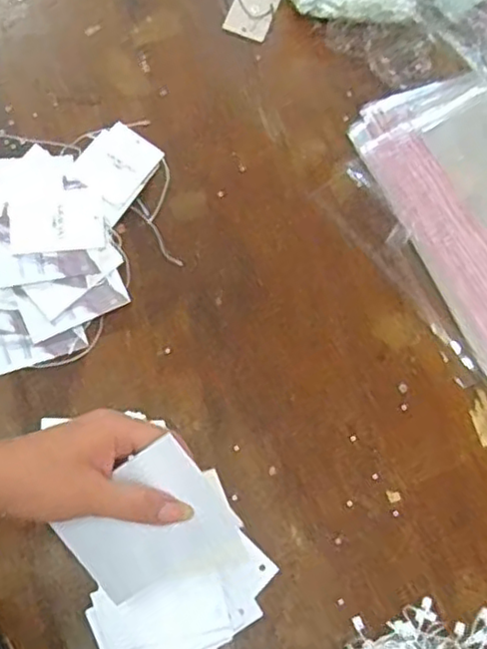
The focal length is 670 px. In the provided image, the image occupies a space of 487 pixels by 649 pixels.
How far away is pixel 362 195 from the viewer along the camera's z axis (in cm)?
70.9

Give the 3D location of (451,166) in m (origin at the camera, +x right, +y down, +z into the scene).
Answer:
(0.221, -0.169, 0.736)

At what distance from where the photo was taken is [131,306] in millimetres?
646

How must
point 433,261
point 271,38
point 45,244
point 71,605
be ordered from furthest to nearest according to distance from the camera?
1. point 271,38
2. point 433,261
3. point 45,244
4. point 71,605

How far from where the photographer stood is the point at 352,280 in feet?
2.24

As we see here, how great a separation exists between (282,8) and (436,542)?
1.968ft

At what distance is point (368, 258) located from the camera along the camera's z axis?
2.270ft

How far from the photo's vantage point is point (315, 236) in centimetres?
69.4

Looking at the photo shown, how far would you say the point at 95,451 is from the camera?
380 mm

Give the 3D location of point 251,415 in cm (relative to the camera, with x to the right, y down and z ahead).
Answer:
(0.7, 8.6, 63.2)

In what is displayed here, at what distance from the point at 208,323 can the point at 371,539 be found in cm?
24.9

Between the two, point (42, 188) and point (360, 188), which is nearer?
point (42, 188)

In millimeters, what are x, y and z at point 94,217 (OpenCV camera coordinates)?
(-143, -102, 627)

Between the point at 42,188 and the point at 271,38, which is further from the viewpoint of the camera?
the point at 271,38

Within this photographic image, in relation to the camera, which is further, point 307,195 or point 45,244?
point 307,195

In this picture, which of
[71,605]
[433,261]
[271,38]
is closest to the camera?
[71,605]

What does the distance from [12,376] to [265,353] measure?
0.797 ft

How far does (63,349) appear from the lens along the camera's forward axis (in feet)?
2.04

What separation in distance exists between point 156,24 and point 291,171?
0.784 ft

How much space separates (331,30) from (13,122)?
37.1 cm

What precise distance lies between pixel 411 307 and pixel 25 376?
1.253 ft

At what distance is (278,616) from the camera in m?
0.57

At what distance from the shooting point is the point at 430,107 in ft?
2.44
